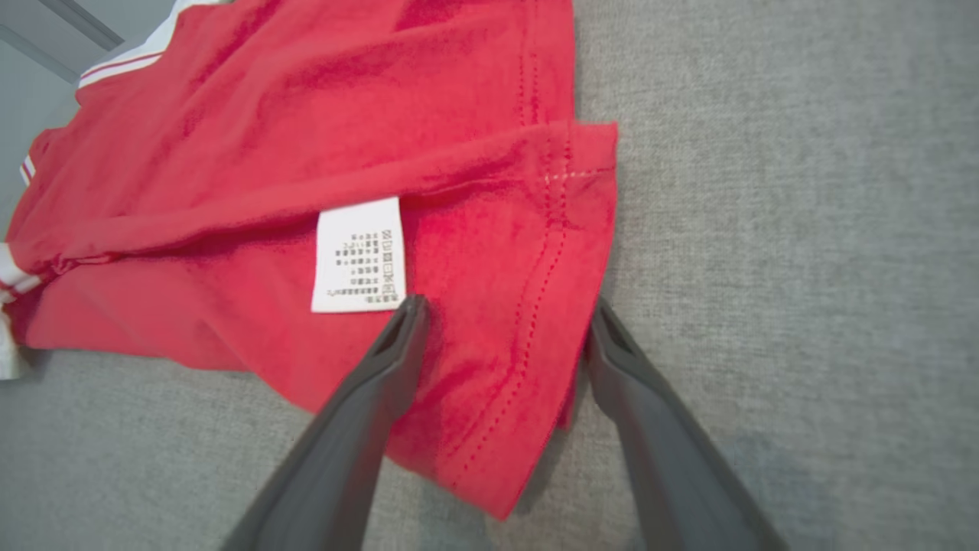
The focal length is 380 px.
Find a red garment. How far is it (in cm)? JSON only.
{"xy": [310, 105], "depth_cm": 15.1}
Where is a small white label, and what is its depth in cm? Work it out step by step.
Pixel: (358, 285)
Opposite edges: (354, 205), (359, 311)
Span in pixels = √((359 − 354)² + (311 − 205)²) = 106 px
Physical span ≈ 3.3 cm
Distance from the camera = focal length × physical span ÷ span in pixels = 380 × 3.3 ÷ 106 = 11.8 cm
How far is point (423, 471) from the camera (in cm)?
9.4
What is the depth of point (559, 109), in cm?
11.5
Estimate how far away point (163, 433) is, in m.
0.14
